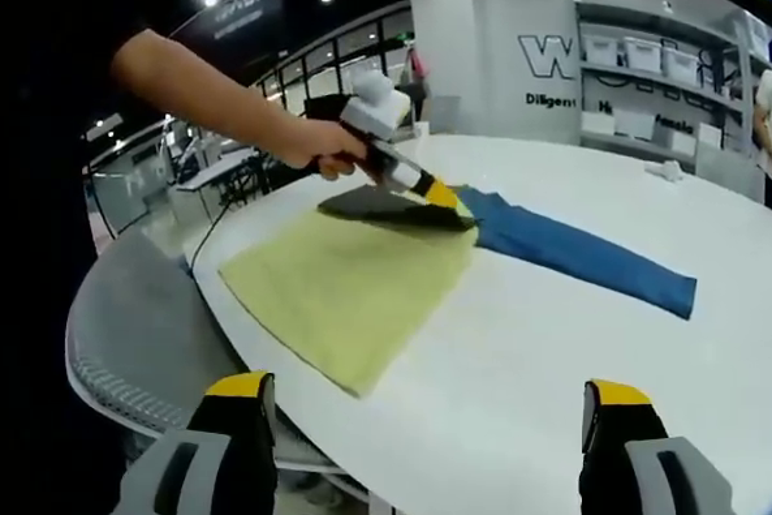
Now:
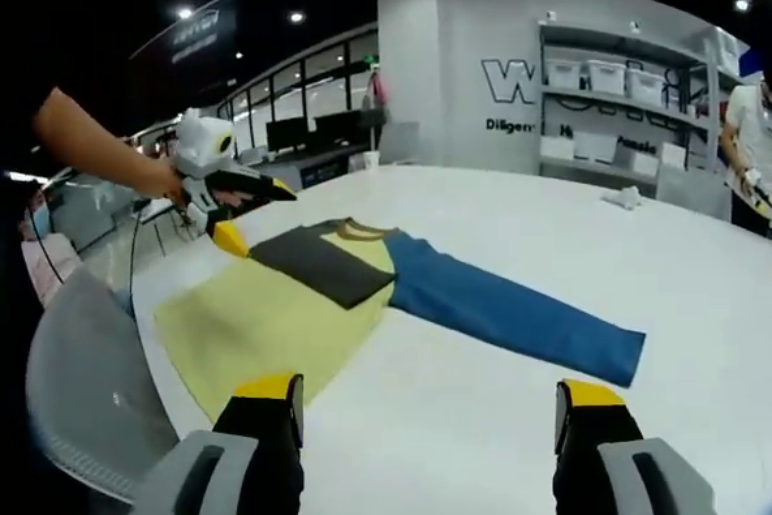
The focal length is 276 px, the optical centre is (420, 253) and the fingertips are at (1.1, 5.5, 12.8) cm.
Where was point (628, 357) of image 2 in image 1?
[685, 295]
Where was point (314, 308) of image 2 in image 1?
[403, 250]
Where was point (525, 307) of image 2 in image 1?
[598, 249]
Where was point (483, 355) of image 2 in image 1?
[570, 286]
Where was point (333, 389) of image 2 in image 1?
[427, 330]
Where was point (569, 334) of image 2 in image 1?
[636, 273]
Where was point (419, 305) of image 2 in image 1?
[506, 245]
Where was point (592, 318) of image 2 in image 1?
[652, 263]
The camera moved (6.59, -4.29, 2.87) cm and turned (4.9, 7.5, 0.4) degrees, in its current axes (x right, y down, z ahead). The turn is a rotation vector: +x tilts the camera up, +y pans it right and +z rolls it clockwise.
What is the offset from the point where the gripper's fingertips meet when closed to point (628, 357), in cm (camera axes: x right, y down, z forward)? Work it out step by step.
Match in image 1: (685, 295)
Lens distortion: too large to triangulate
Depth by eye ≈ 21.5 cm
Right of the camera ≈ 22.1 cm
Down from the camera ≈ 11.0 cm
Offset = (right, down, depth) - fingertips = (22.1, 11.0, 21.5) - (1.1, 5.5, 12.8) = (21.0, 5.5, 8.7) cm
Between the fingers? no
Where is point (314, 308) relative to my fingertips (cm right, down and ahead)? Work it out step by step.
Match in image 1: (403, 250)
Lens distortion: too large to triangulate
Depth by eye ≈ 33.2 cm
Right of the camera ≈ -13.6 cm
Down from the camera ≈ 7.0 cm
Offset = (right, down, depth) - fingertips = (-13.6, 7.0, 33.2) - (1.1, 5.5, 12.8) = (-14.7, 1.5, 20.4) cm
Between the fingers? no
